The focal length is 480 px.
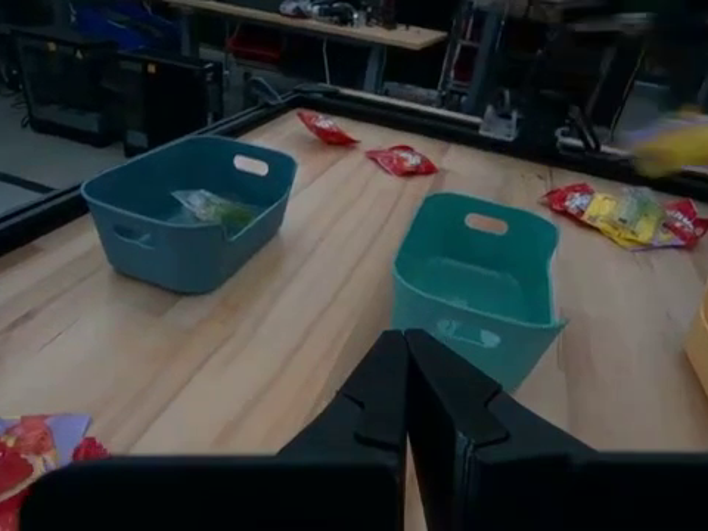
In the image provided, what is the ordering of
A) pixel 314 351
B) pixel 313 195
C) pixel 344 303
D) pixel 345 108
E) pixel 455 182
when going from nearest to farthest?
1. pixel 314 351
2. pixel 344 303
3. pixel 313 195
4. pixel 455 182
5. pixel 345 108

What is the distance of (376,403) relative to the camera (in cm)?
7.0

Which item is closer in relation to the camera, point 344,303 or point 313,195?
point 344,303

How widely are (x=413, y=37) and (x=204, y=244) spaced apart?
2640 millimetres

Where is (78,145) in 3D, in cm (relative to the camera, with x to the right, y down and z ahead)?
(-151.2, -66.0, 261.7)

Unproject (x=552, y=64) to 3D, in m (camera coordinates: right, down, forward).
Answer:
(0.254, -0.258, 0.612)

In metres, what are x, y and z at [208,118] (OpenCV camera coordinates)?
(-0.735, -0.742, 2.423)

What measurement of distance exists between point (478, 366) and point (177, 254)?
194mm

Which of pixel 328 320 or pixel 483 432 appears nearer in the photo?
pixel 483 432

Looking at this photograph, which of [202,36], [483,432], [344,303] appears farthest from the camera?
[202,36]

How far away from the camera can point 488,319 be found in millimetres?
253

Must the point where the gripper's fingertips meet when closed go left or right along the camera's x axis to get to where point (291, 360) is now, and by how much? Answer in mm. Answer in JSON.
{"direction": "left", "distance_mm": 48}

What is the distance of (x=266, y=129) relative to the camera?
648 mm

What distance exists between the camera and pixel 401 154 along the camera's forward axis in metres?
0.585

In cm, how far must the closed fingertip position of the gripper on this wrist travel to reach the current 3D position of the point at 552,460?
7.0

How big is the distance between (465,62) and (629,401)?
3.389 meters

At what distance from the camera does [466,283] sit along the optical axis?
14.95 inches

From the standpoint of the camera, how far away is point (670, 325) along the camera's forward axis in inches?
14.62

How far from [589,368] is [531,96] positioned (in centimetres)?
45.7

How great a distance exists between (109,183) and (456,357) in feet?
1.047

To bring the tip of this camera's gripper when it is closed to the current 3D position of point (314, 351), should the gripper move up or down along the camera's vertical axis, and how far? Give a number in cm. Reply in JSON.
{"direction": "down", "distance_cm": 3.3}

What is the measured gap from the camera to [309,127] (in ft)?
2.062

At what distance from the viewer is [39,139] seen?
2623 millimetres

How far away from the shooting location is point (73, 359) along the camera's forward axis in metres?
0.263

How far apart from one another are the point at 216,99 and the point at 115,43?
0.614 m

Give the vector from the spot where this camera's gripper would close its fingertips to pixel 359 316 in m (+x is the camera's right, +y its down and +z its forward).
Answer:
(-0.007, 0.015, 0.221)

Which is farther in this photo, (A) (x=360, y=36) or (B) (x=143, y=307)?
(A) (x=360, y=36)
